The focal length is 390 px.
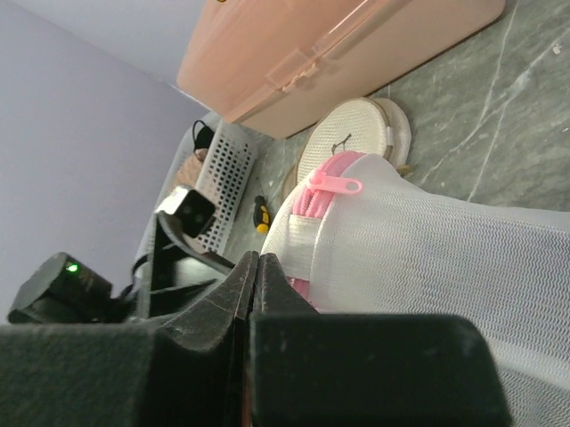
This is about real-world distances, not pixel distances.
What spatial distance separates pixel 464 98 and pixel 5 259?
2.698 ft

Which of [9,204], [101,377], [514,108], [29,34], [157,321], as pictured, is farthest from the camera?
[29,34]

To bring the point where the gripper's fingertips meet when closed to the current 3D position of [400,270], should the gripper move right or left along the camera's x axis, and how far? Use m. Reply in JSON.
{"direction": "right", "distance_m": 0.053}

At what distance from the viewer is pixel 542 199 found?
0.285 m

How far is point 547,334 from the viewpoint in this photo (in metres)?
0.129

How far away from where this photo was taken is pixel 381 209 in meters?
0.153

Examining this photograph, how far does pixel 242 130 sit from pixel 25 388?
0.724 m

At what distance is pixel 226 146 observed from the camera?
702mm

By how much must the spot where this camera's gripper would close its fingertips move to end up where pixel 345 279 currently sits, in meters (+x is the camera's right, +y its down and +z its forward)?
(0.033, 0.008, 0.002)

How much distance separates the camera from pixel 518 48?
1.159 ft

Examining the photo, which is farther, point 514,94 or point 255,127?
point 255,127

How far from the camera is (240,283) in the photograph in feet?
0.345

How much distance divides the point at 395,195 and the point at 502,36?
32.2 cm

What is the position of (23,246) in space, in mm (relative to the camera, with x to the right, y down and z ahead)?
(-519, 66, 748)

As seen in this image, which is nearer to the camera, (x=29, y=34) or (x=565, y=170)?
(x=565, y=170)

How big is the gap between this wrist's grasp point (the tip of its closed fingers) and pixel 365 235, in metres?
0.042

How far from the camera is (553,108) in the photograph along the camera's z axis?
305 mm

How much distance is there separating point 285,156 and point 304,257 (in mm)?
527

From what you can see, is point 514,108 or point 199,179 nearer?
point 514,108

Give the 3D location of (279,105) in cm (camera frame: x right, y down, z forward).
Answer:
(-0.9, -15.7, 55.9)

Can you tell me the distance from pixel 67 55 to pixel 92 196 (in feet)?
1.065

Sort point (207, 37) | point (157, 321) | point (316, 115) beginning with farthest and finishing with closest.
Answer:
point (316, 115) > point (207, 37) > point (157, 321)

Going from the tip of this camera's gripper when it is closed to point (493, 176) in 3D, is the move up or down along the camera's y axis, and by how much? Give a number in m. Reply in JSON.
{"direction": "up", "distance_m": 0.049}

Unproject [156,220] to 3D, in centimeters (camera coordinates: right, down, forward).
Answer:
(-10.3, 0.5, 30.8)

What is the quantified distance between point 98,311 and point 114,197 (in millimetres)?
597

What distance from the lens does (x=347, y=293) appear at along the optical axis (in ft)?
0.494

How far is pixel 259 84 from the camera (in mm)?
526
